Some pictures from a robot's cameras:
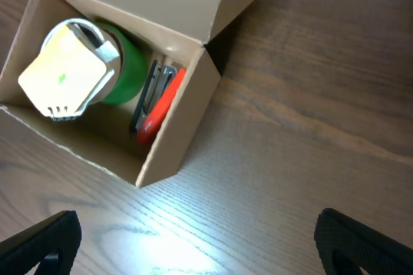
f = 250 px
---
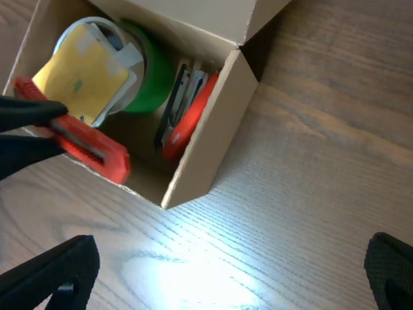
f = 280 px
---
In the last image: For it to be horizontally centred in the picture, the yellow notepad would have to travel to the right.
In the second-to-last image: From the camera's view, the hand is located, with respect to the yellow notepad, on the right.
